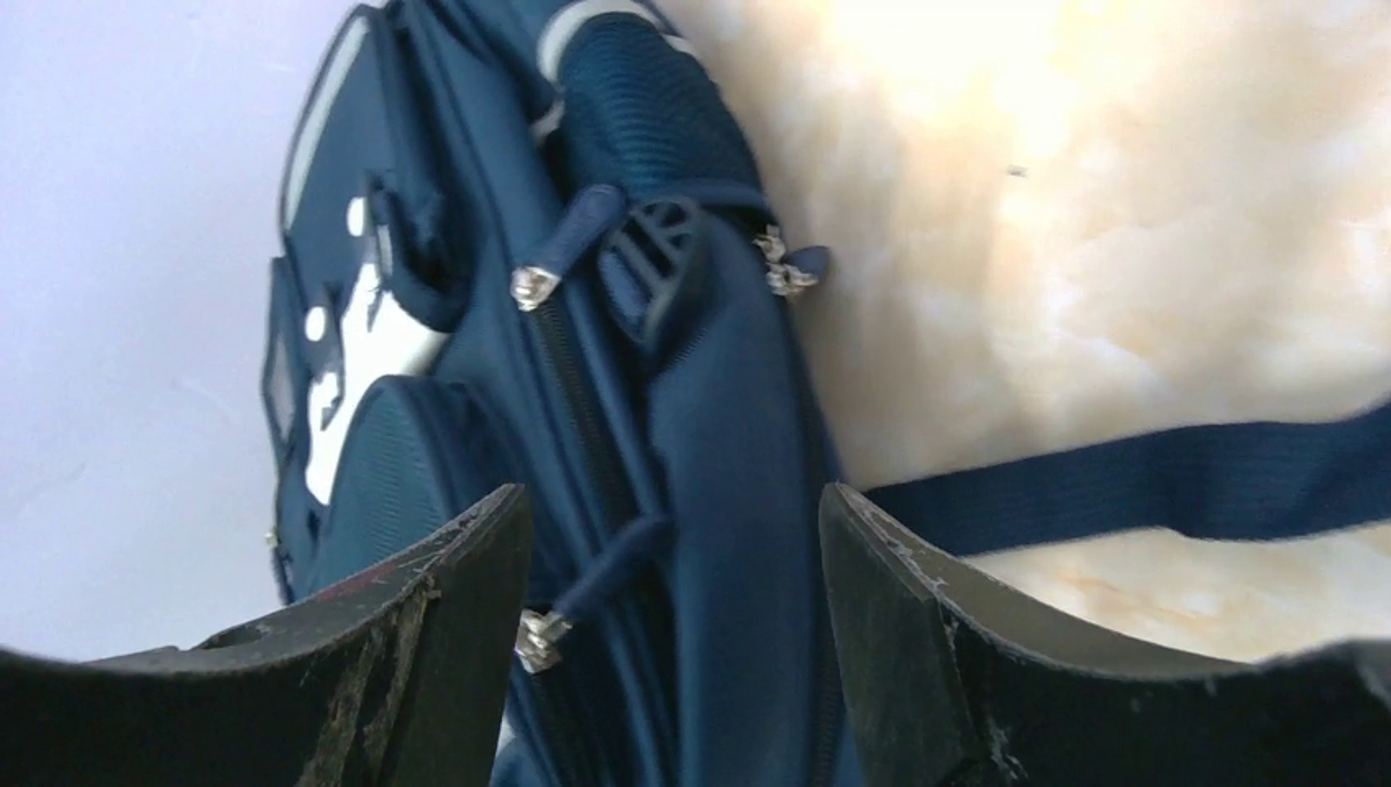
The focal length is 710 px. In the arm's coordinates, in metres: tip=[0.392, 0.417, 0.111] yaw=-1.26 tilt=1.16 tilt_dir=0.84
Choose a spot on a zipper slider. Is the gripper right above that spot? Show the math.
Zipper slider: at (543, 630)
Going straight down, the gripper lands at: (732, 492)
Error right in the picture ~ -0.022 m
Error up in the picture ~ -0.030 m
Picture right, in the arm's axes = (cos(yaw), sin(yaw)) = (cos(-1.26), sin(-1.26)) = (0.306, -0.952)
Picture up, in the arm's axes = (-sin(yaw), cos(yaw)) = (0.952, 0.306)
Move = error right * picture right + error up * picture up = -0.022 * (0.306, -0.952) + (-0.030) * (0.952, 0.306) = (-0.035, 0.012) m
Target = tip + move = (0.392, 0.417) + (-0.035, 0.012) = (0.357, 0.429) m
Length of the move = sqrt((-0.035)**2 + 0.012**2) = 0.037 m
Lined up (within 0.02 m)? 0.037 >= 0.02, so no
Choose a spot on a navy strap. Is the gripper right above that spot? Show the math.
Navy strap: at (1262, 479)
Going straight down, the gripper lands at: (732, 492)
Error right in the picture ~ 0.083 m
Error up in the picture ~ 0.005 m
Picture right, in the arm's axes = (cos(yaw), sin(yaw)) = (cos(-1.26), sin(-1.26)) = (0.306, -0.952)
Picture up, in the arm's axes = (-sin(yaw), cos(yaw)) = (0.952, 0.306)
Move = error right * picture right + error up * picture up = 0.083 * (0.306, -0.952) + 0.005 * (0.952, 0.306) = (0.030, -0.077) m
Target = tip + move = (0.392, 0.417) + (0.030, -0.077) = (0.422, 0.340) m
Length of the move = sqrt(0.030**2 + (-0.077)**2) = 0.083 m
Lined up (within 0.02 m)? 0.083 >= 0.02, so no
